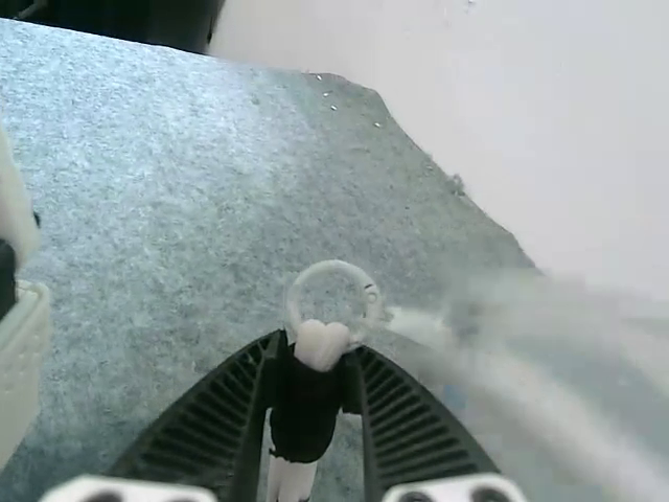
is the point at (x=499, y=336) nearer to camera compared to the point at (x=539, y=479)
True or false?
False.
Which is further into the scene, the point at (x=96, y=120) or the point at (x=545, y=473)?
The point at (x=96, y=120).
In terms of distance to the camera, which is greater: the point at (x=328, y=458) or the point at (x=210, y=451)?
The point at (x=328, y=458).
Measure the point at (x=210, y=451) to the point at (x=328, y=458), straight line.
About 7.5 inches.
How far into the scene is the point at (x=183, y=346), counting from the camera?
About 10.8 inches.
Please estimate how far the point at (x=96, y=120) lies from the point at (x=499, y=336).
About 14.6 inches.
